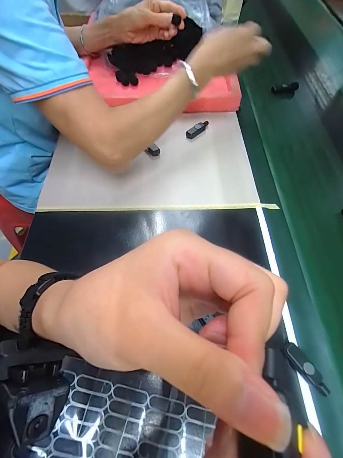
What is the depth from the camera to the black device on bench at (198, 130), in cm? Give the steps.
Edge pixels: (186, 137), (208, 121)
Physical span parallel to the image plane ~ 5.5 cm
Span in pixels = sqrt((208 - 186)**2 + (137 - 121)**2) = 27 px
Focal length ~ 240 px
Distance = focal length * physical span / span in pixels = 240 * 5.5 / 27 = 48.9 cm
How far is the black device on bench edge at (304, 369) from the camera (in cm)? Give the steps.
Edge pixels: (285, 345), (328, 394)
Physical span parallel to the image plane ~ 7.4 cm
Span in pixels = sqrt((328 - 285)**2 + (394 - 345)**2) = 65 px
Distance = focal length * physical span / span in pixels = 240 * 7.4 / 65 = 27.3 cm
